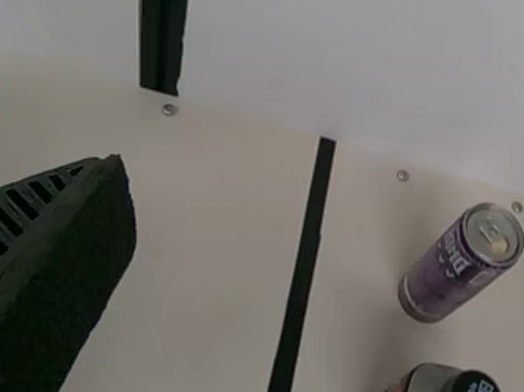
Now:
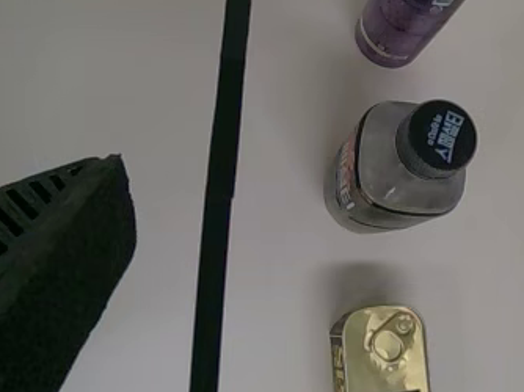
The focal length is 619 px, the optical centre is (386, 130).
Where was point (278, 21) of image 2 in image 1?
[337, 274]
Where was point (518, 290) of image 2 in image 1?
out of view
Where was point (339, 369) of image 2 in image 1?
out of view
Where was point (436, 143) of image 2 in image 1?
out of view
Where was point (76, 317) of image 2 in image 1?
on the gripper
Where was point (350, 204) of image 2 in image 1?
out of view
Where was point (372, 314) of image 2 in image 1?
out of view
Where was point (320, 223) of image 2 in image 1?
out of view
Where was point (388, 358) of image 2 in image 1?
out of view
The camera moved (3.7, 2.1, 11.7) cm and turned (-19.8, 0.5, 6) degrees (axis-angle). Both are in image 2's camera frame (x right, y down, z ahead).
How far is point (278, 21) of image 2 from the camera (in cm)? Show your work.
Match in image 1: (337, 274)
Lens distortion: small
Without the rotation = (337, 274) rotated by (19.8, -0.5, -6) degrees = (336, 62)
Shift in x = 336 − 278 = 58 px
Pixels from centre = 336 − 386 = -50 px
Depth = (focal length × move right − pixels from centre × move ahead) / shift = (619 × 3.7 − (-50) × 11.7) / 58 = (2290.3 − (-585)) / 58 = 2875.3 / 58 = 49.6 cm
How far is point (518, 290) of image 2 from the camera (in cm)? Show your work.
Match in image 1: out of view, so can't triangulate
Depth ≈ 48.1 cm
